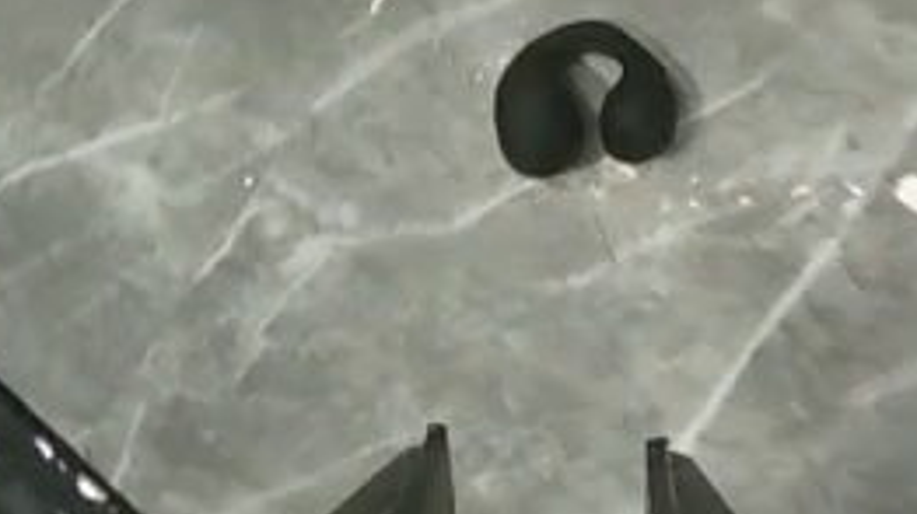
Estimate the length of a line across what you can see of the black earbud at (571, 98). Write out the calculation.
Real size ≈ 2.6 cm
Edge pixels: (496, 110), (672, 82)
Apparent size = √((672 - 496)² + (110 - 82)²) = 178 px
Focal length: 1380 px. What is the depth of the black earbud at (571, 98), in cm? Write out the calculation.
Depth = focal length × real size / apparent size = 1380 × 2.6 / 178 = 20.2 cm
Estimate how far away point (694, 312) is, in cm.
21.2
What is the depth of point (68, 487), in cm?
25.2
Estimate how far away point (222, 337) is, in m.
0.238
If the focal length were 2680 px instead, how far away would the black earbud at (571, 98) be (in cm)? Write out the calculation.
Depth = focal length × real size / apparent size = 2680 × 2.6 / 178 = 39.1 cm
